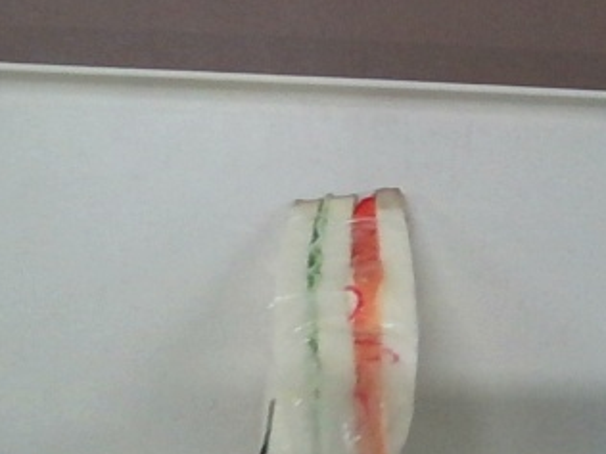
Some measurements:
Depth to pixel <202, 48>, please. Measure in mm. About 321 millimeters.
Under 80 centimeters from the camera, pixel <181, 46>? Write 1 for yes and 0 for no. 1
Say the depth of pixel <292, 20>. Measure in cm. Estimated at 31.9 centimeters.
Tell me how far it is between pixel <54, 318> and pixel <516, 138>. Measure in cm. Close to 20.7 centimeters.
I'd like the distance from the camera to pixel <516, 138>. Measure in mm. Somewhere near 307 millimeters.
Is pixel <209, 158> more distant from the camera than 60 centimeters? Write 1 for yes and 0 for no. 0
